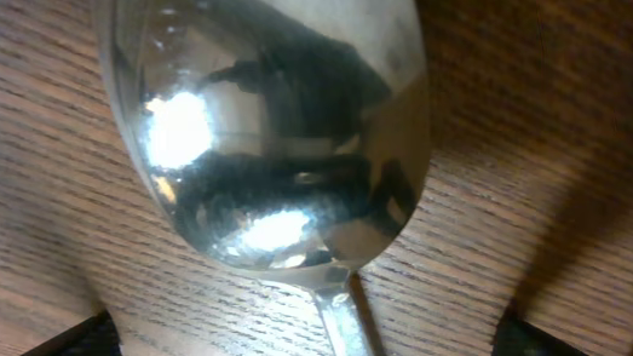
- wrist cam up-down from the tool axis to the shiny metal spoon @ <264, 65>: Up 6.5 cm.
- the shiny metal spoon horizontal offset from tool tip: Left 0.4 cm.
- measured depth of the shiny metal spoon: 4.8 cm.
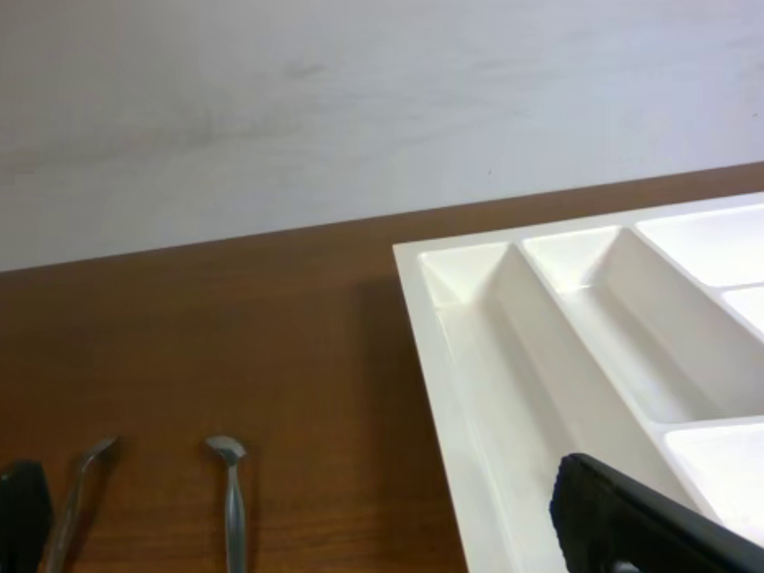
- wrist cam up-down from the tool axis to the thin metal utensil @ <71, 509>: Down 17.8 cm.
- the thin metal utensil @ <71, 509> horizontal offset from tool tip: Left 13.8 cm.
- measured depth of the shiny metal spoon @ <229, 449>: 33.2 cm.
